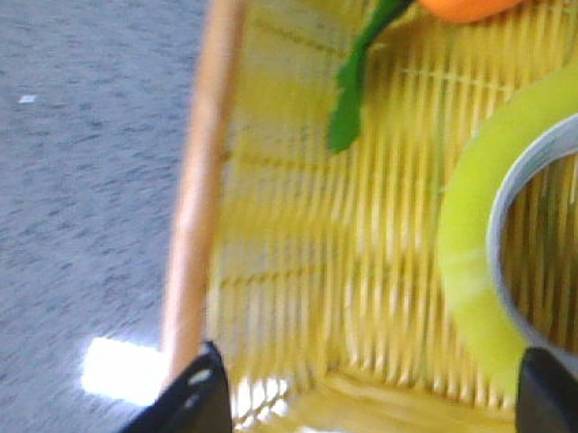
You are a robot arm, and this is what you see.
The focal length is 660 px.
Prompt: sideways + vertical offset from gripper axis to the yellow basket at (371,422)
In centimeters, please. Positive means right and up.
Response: (0.2, -7.5)

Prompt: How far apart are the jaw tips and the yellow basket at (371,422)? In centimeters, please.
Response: 11.8

